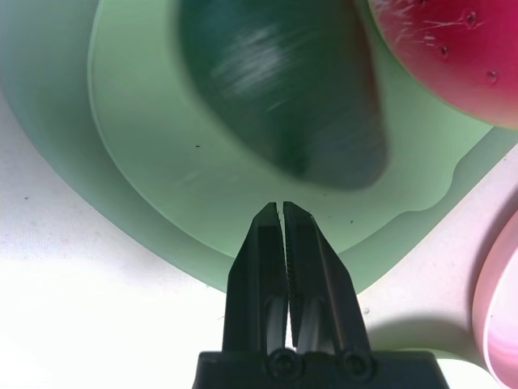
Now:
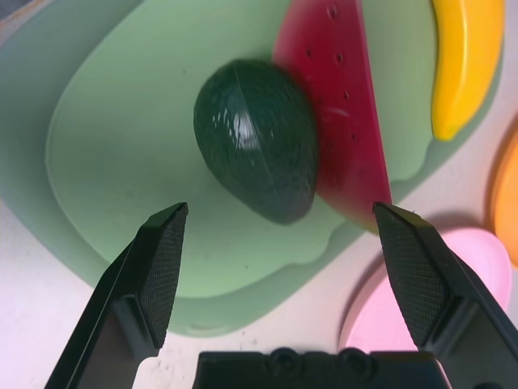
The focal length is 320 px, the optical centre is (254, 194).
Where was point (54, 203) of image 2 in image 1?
[118, 171]
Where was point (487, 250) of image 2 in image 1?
out of view
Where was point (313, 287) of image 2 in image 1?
[438, 238]
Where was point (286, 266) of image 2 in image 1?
[402, 215]
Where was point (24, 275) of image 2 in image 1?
[103, 260]
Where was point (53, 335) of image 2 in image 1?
[146, 321]
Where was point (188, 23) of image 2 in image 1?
out of view
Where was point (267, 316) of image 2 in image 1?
[382, 280]
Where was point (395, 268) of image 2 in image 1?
on the gripper
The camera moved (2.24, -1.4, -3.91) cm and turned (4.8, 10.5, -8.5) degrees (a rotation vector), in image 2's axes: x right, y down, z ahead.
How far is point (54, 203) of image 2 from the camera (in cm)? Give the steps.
In image 1: (118, 171)
Lens distortion: small
Corrected for the turn = (118, 171) rotated by (-4.8, -10.5, 8.5) degrees = (47, 170)
Disparity in y = 170 − 203 = -33 px
Pixels from centre = 170 − 194 = -24 px
Depth = (focal length × move down − pixels from centre × move ahead) / disparity = (320 × (-1.4) − (-24) × (-3.91)) / (-33) = (-448 − 93.84) / (-33) = -541.84 / (-33) = 16.4 cm
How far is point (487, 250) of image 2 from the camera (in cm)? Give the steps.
In image 1: out of view, so can't triangulate
Estimated depth ≈ 26.6 cm
